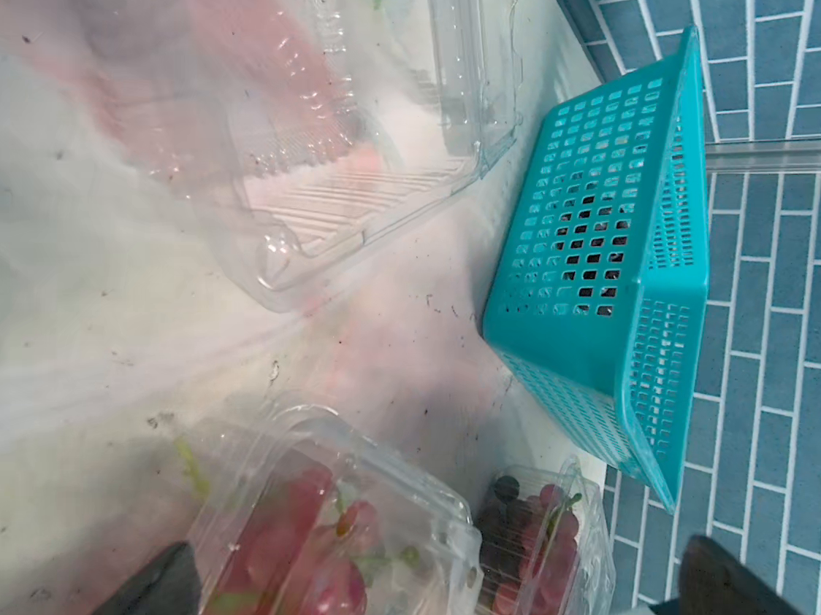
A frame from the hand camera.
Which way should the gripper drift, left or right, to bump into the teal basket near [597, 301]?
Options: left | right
right
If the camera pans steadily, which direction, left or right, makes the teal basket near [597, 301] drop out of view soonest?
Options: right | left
left
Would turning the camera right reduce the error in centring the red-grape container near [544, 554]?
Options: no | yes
yes
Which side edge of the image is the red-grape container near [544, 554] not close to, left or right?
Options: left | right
left
